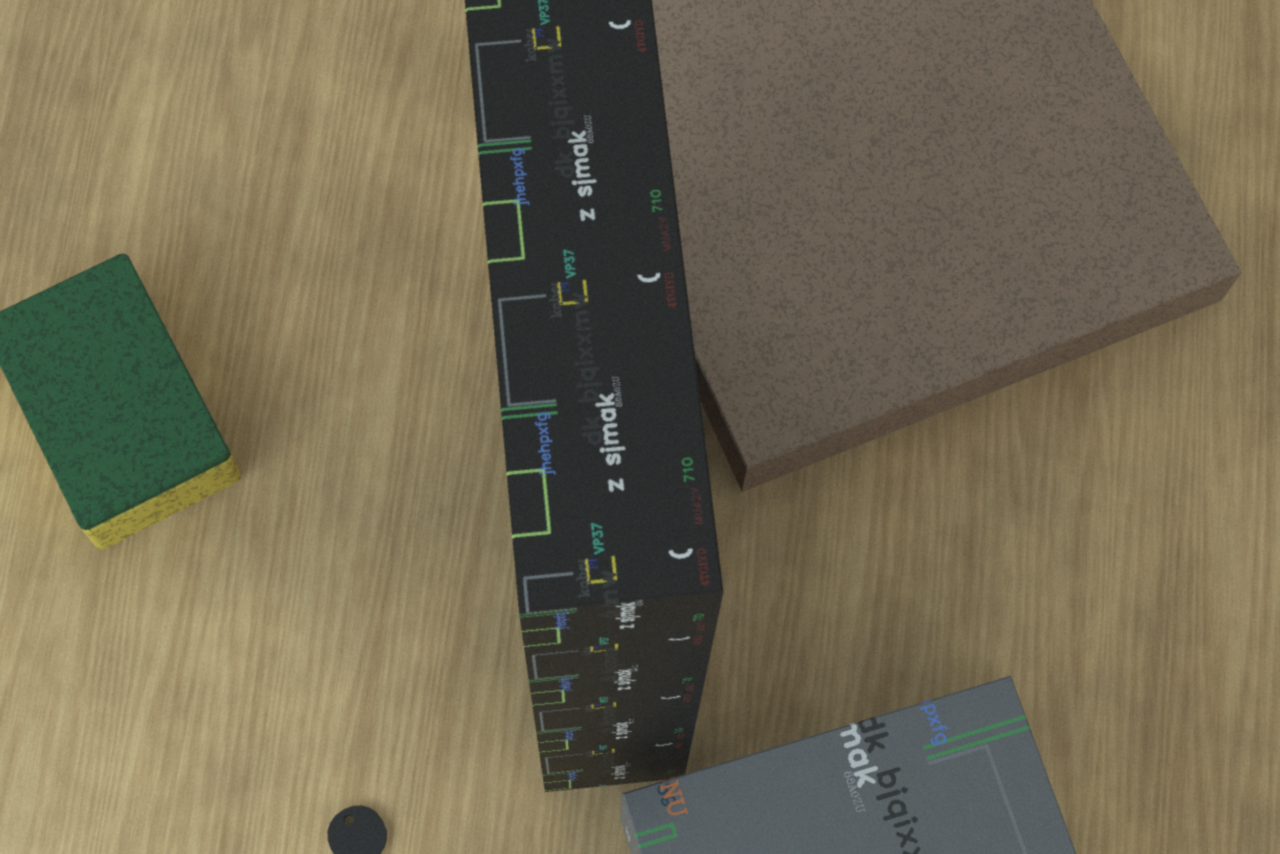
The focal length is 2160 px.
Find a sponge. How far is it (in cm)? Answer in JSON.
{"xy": [112, 402], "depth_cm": 87.9}
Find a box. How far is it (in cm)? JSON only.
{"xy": [595, 385], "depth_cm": 61.0}
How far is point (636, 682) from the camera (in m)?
0.689
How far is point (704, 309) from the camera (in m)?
0.900
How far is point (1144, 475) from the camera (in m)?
0.914
